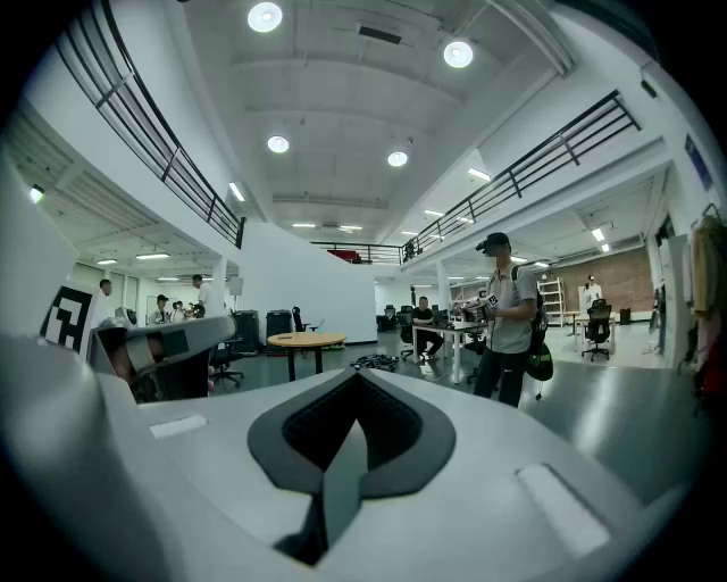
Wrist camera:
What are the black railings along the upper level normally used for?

Keeping people from falling

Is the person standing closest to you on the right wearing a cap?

Yes, that person is wearing a dark cap.

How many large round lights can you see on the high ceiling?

Four

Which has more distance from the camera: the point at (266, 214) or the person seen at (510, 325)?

the point at (266, 214)

